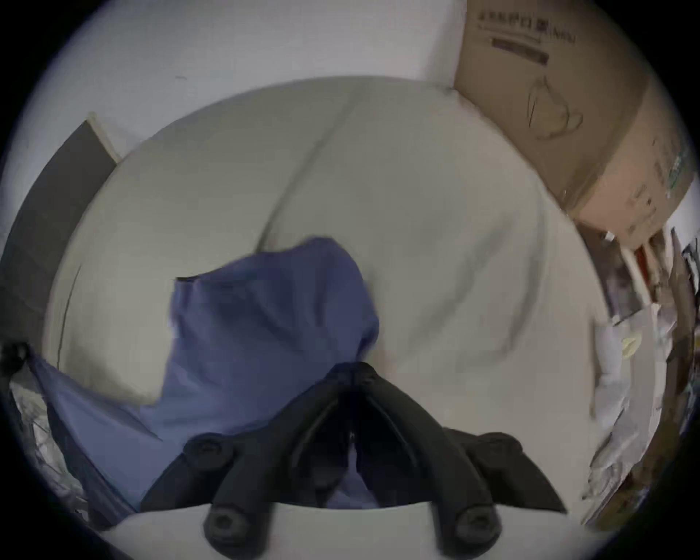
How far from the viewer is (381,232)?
166 millimetres

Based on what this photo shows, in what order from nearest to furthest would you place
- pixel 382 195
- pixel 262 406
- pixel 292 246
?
pixel 262 406, pixel 292 246, pixel 382 195

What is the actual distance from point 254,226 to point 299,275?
0.077 m

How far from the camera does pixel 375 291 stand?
0.146m

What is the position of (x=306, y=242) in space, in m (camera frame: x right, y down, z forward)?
(-0.034, -0.029, 0.158)

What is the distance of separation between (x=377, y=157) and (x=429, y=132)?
0.124 metres

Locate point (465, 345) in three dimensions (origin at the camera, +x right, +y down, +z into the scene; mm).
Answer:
(82, 46, 129)

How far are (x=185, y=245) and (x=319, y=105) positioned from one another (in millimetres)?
340

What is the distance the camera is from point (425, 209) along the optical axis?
0.177m

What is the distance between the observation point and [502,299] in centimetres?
14.2

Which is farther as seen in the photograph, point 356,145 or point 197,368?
point 356,145

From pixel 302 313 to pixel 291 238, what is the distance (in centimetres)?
6.9

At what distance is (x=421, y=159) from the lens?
0.210 metres

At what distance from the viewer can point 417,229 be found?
167mm

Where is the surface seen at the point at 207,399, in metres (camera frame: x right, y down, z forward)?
(-0.096, 0.081, 0.103)

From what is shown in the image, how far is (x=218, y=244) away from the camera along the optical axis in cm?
16.6

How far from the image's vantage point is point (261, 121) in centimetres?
28.1

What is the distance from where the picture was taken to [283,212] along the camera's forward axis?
177 mm

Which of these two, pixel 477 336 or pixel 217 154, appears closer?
pixel 477 336

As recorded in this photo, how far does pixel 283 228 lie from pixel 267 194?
5.5 centimetres

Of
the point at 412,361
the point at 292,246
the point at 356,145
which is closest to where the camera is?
the point at 412,361

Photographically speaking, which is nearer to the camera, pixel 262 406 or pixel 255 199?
pixel 262 406

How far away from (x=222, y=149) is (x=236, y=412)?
35.1 centimetres
